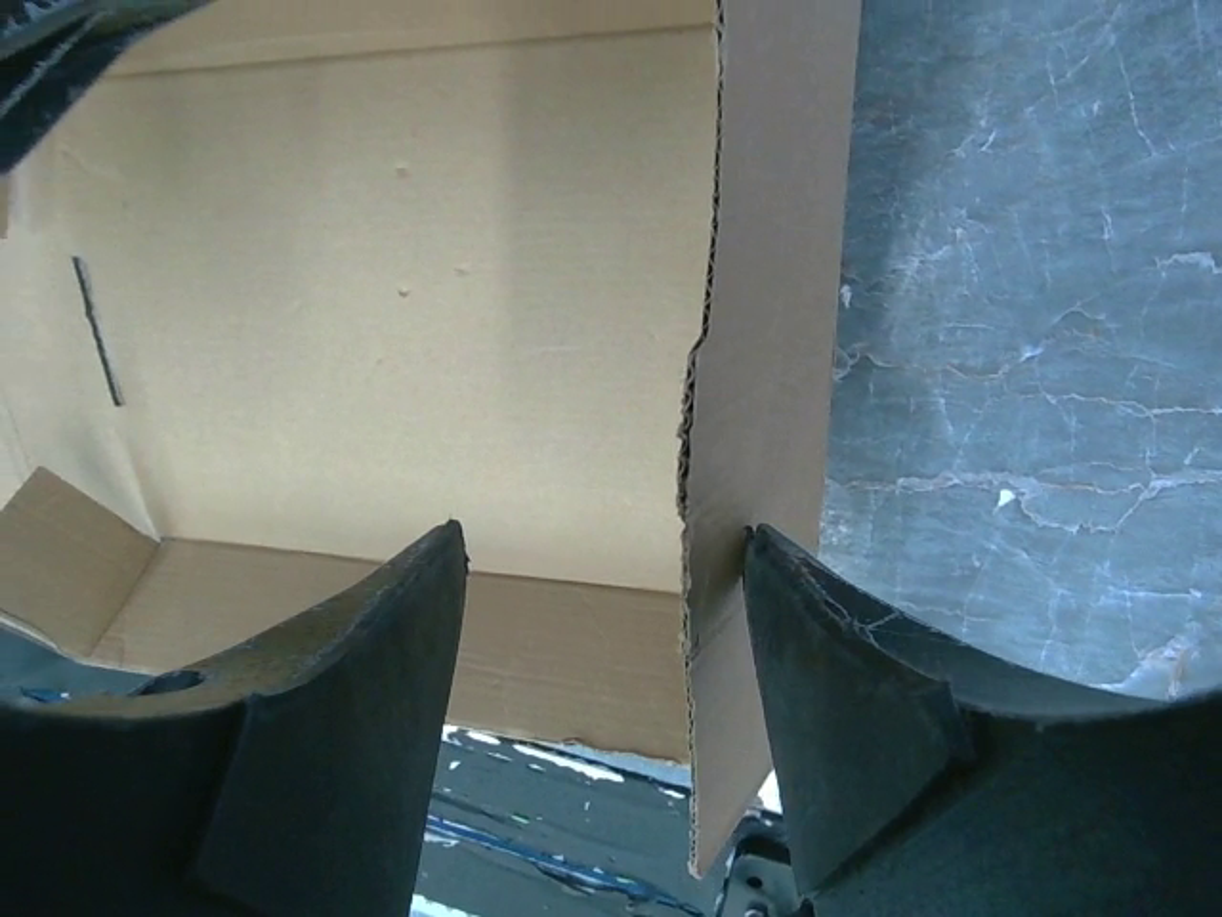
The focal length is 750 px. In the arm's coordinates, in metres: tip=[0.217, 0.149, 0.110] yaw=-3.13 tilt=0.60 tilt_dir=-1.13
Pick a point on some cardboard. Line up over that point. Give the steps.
Cardboard: pixel (340, 297)
Going straight down, the gripper lands at: (688, 409)
Error right in the image ≈ -0.122 m
Error up in the image ≈ 0.032 m
Image right, in the arm's axes = (cos(yaw), sin(yaw)) = (cos(-3.13), sin(-3.13)) = (-1.000, -0.012)
Image up, in the arm's axes = (-sin(yaw), cos(yaw)) = (0.012, -1.000)
Move = error right * image right + error up * image up = -0.122 * (-1.000, -0.012) + 0.032 * (0.012, -1.000) = (0.122, -0.031) m
Target = tip + move = (0.217, 0.149) + (0.122, -0.031) = (0.339, 0.118) m
Distance to move = sqrt(0.122^2 + (-0.031)^2) = 0.126 m
Lined up before moving (within 0.02 m)? 0.126 >= 0.02, so no
